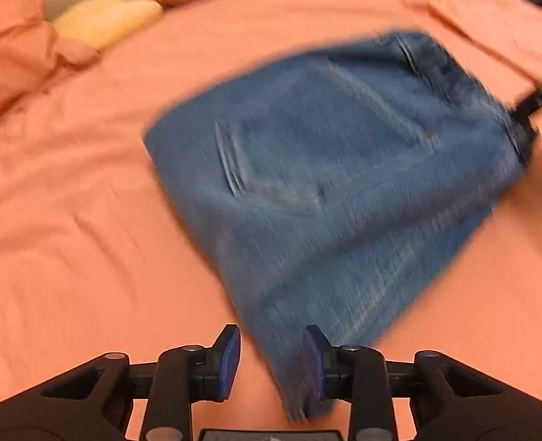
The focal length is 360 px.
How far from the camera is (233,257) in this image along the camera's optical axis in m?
0.235

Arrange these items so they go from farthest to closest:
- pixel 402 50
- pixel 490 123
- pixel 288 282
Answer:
pixel 402 50
pixel 490 123
pixel 288 282

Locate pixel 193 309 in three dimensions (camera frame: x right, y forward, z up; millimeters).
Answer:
(-58, 256, -66)

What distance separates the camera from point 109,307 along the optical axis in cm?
26.5

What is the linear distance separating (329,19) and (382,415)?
0.570 metres

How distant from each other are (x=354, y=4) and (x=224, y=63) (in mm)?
279

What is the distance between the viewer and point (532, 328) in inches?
8.19

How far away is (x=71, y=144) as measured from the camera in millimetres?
397

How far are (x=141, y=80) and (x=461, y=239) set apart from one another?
450 mm

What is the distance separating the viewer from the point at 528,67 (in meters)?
0.400

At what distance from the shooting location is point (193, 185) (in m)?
0.270

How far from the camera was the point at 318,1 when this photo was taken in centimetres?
55.0

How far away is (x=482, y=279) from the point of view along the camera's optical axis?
0.781ft

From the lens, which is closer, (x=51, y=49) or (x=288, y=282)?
(x=288, y=282)

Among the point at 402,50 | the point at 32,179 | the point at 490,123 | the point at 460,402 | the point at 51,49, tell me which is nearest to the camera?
the point at 460,402

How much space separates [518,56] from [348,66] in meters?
0.365

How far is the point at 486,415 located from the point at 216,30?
0.603 m

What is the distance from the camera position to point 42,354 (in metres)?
0.246

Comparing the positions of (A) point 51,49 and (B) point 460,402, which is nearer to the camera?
(B) point 460,402

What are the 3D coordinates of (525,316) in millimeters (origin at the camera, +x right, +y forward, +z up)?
(197, 214, -70)

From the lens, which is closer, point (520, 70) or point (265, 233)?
point (265, 233)

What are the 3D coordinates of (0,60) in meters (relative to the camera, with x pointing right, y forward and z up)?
(-0.484, 0.452, 0.302)
